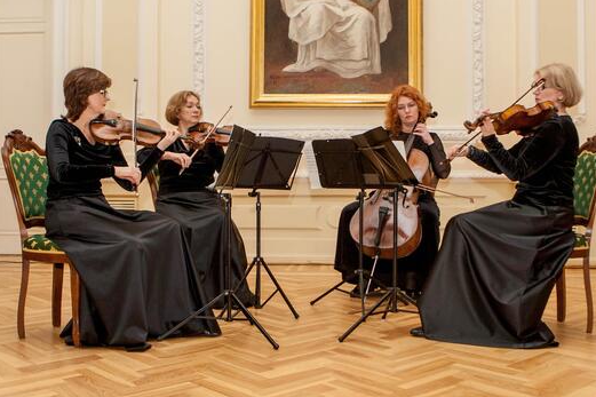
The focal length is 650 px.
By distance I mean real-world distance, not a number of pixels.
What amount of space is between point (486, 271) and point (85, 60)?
4.09 metres

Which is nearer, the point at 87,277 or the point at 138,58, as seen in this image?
the point at 87,277

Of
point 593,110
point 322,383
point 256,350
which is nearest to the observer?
point 322,383

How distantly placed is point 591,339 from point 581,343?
0.41 feet

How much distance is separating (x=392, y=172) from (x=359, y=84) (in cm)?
260

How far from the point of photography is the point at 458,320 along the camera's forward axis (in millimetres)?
3126

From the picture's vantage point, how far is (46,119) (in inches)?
239

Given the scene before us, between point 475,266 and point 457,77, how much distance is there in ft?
9.20

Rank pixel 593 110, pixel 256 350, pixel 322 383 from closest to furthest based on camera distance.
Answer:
pixel 322 383
pixel 256 350
pixel 593 110

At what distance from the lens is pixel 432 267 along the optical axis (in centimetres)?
320

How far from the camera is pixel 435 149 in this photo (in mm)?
4048

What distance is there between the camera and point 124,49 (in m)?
5.63

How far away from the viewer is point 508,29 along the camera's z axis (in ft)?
18.0

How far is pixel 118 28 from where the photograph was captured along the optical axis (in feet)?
18.4

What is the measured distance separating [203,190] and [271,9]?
219cm

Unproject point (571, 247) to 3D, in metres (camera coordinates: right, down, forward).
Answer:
(1.31, 0.24, 3.14)

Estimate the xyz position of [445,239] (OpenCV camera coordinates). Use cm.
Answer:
(72, 20, 320)

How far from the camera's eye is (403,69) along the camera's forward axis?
5524 millimetres

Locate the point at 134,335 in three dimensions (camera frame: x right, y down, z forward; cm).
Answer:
(-72, 60, 292)

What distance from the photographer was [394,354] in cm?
287

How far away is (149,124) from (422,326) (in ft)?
5.85

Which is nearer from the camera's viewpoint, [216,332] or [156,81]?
[216,332]

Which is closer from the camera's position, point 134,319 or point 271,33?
point 134,319
